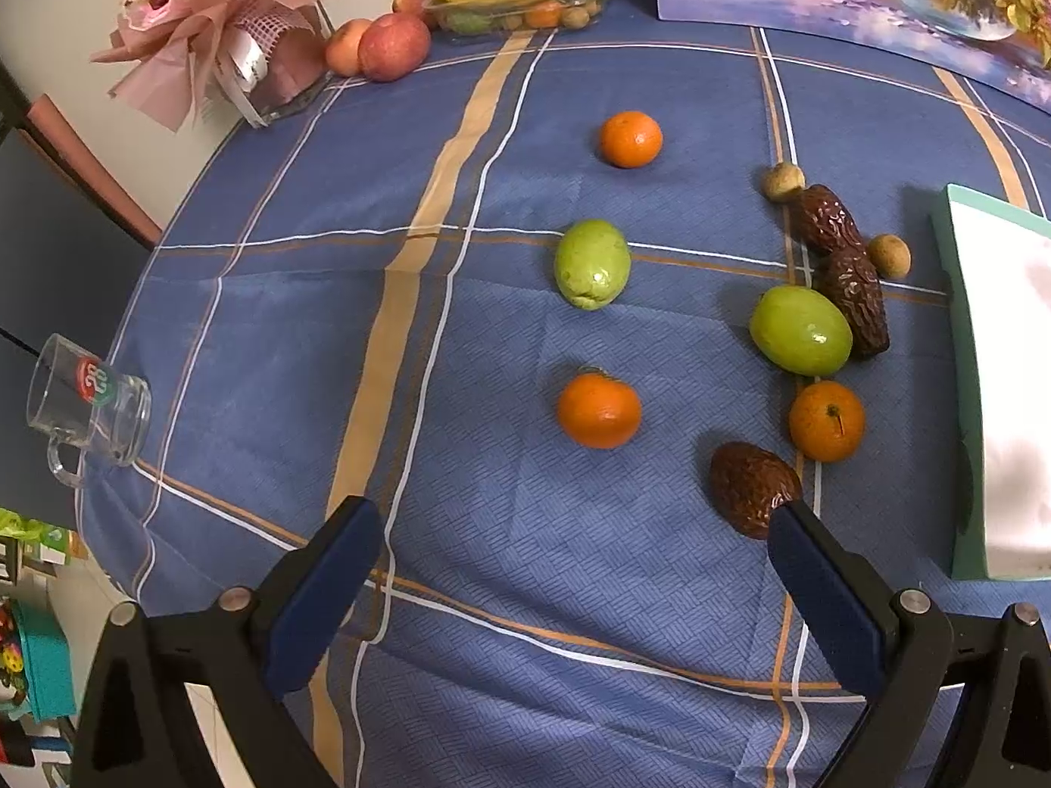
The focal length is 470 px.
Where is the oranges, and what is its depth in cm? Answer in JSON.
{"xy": [599, 412], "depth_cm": 18.9}
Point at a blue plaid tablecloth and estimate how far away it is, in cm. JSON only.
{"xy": [488, 550], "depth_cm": 20.0}
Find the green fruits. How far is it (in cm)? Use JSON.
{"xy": [802, 332], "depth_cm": 18.5}
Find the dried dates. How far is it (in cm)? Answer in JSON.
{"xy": [851, 285], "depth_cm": 19.2}
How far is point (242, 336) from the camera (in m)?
0.281
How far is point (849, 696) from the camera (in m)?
0.140
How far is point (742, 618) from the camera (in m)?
0.169
